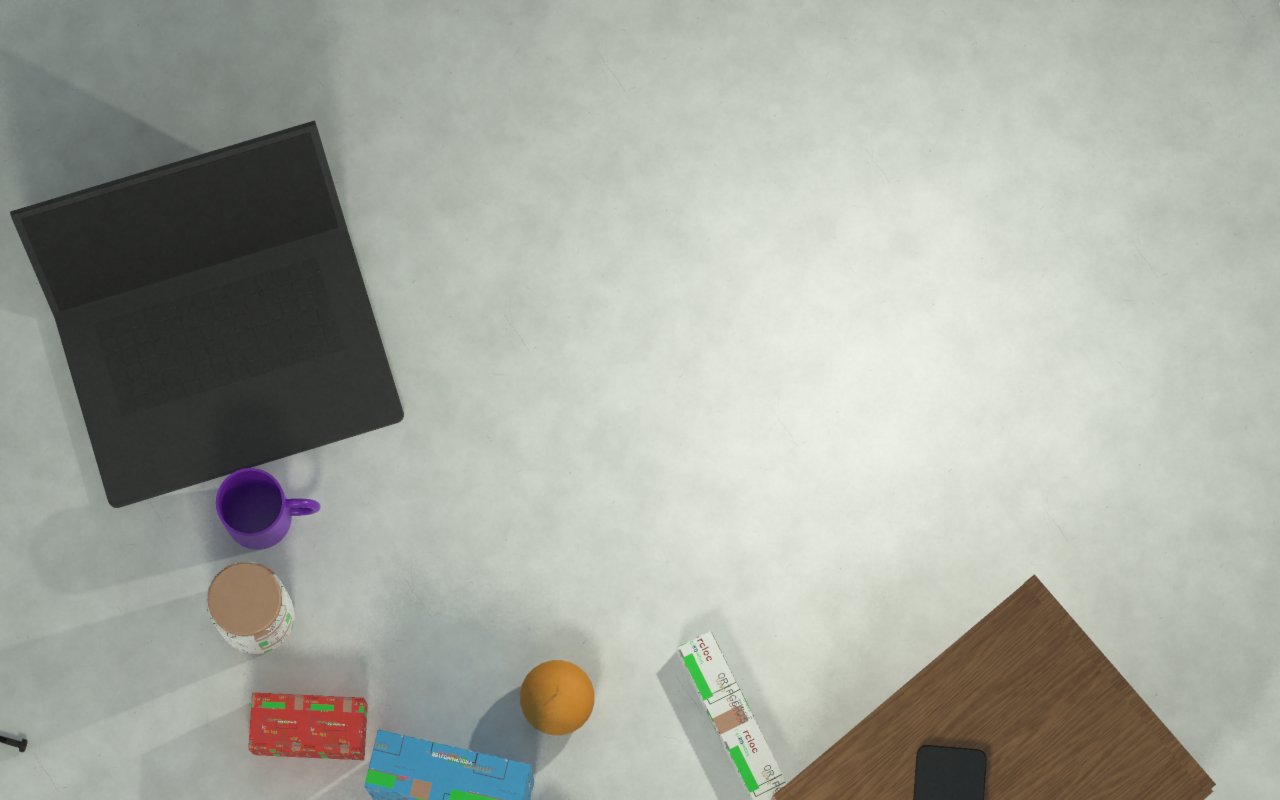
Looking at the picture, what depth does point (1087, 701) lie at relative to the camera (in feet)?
13.31

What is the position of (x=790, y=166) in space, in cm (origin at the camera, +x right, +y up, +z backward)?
(17.4, 27.0, -472.7)

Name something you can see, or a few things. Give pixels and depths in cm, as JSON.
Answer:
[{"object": "laptop", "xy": [211, 314], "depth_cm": 467.8}, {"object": "box", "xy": [731, 717], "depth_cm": 457.3}]

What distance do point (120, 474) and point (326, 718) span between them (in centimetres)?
37.8

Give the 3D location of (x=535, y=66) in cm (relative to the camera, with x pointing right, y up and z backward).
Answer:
(-12.1, 38.8, -474.6)

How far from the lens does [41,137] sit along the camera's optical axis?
4.73 meters

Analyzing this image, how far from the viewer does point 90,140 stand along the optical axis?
4727 millimetres

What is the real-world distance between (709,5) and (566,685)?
0.82 m

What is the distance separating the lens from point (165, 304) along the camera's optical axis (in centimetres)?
468.0

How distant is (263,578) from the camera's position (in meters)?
4.48

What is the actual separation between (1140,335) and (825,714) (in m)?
0.57

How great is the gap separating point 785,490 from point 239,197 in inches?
27.67

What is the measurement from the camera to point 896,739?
4049 millimetres

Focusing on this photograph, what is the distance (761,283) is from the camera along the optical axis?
15.427 feet

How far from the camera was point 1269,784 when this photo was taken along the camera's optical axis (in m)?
4.60
